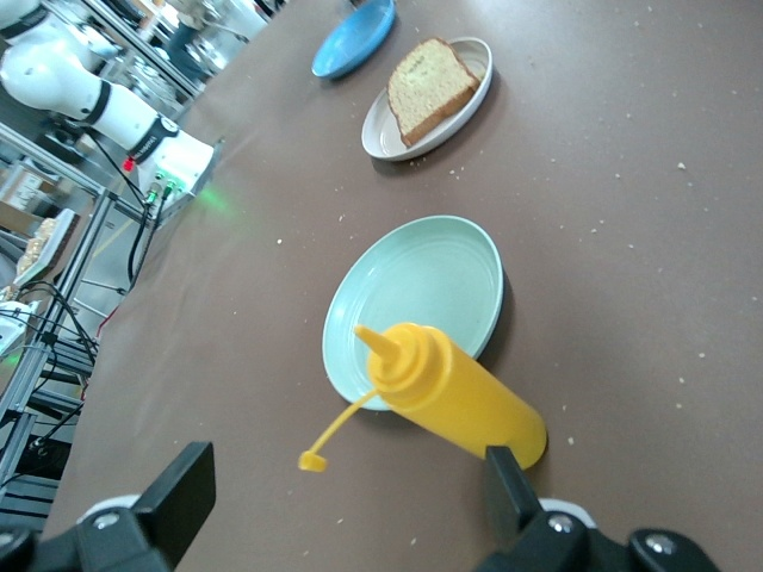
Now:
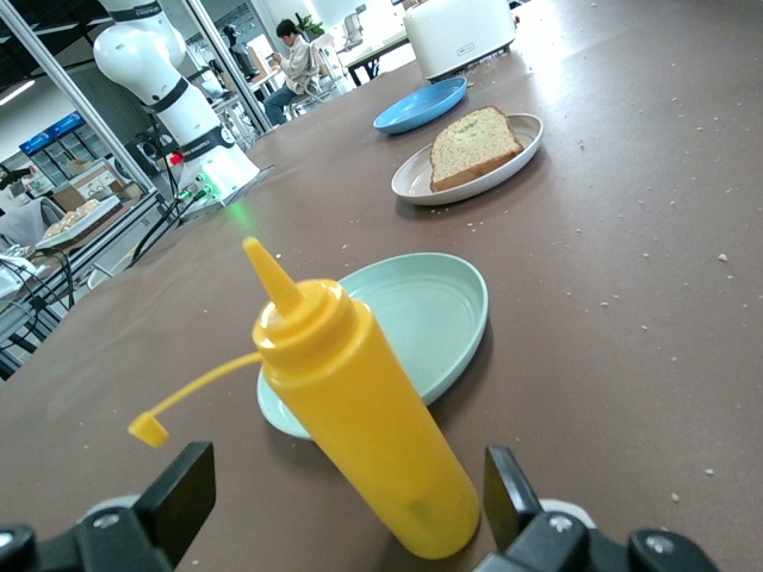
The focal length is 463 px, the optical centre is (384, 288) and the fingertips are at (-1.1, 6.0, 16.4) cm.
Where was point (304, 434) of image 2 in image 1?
[387, 406]
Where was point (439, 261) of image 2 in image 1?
[441, 223]
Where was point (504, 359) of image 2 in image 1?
[525, 298]
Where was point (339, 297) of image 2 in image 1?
[425, 337]
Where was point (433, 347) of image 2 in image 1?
[463, 301]
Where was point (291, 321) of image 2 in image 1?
[400, 368]
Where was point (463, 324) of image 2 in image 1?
[481, 275]
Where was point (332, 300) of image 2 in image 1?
[422, 343]
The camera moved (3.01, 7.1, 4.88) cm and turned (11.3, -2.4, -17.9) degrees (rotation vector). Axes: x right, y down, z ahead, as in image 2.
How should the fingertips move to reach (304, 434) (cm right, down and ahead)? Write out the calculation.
Match in image 1: (387, 406)
Lens distortion: small
Without the rotation = (387, 406) rotated by (-11.3, 2.4, 17.9) degrees = (353, 506)
Parallax in y = 506 - 434 = 72 px
Pixels from centre = 506 - 288 = 218 px
Depth = (focal length * move down - pixels from centre * move ahead) / parallax = (463 * 7.1 - 218 * 4.88) / 72 = (3287.3 - 1063.84) / 72 = 2223.46 / 72 = 30.9 cm
Right of the camera = (x - centre x) * depth / focal length = (304 - 384) * 30.9 / 463 = -5.3 cm
Down from the camera = (y - centre y) * depth / focal length = (434 - 288) * 30.9 / 463 = 9.7 cm
Offset = (right, down, depth) - fingertips = (-5.3, 9.7, 30.9) - (-1.1, 6.0, 16.4) = (-4.2, 3.7, 14.5) cm
Between the fingers? no
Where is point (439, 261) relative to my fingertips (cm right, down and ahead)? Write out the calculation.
Match in image 1: (441, 223)
Lens distortion: small
Without the rotation = (441, 223) rotated by (-11.3, 2.4, 17.9) degrees = (463, 337)
Parallax in y = 337 - 261 = 76 px
Pixels from centre = 337 - 288 = 49 px
Depth = (focal length * move down - pixels from centre * move ahead) / parallax = (463 * 7.1 - 49 * 4.88) / 76 = (3287.3 - 239.12) / 76 = 3048.18 / 76 = 40.1 cm
Right of the camera = (x - centre x) * depth / focal length = (439 - 384) * 40.1 / 463 = 4.8 cm
Down from the camera = (y - centre y) * depth / focal length = (261 - 288) * 40.1 / 463 = -2.3 cm
Offset = (right, down, depth) - fingertips = (4.8, -2.3, 40.1) - (-1.1, 6.0, 16.4) = (5.9, -8.3, 23.7) cm
Between the fingers? no
